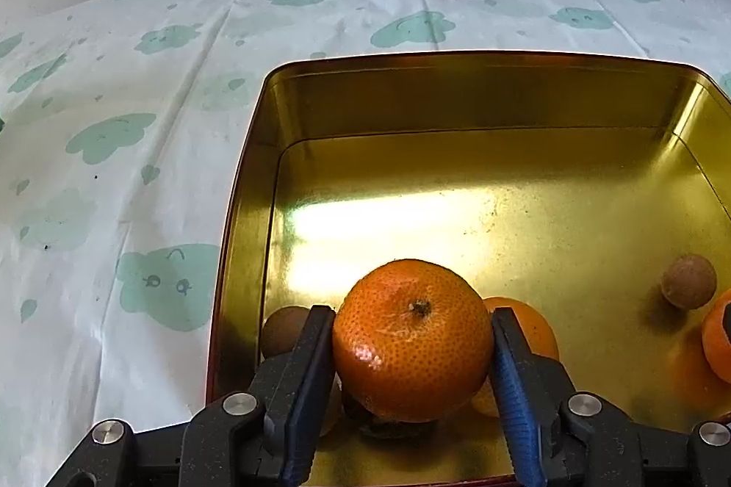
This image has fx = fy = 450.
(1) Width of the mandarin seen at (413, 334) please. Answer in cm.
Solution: My estimate is 3.7 centimeters.
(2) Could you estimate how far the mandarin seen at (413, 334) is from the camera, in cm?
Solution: It's 9.5 centimeters away.
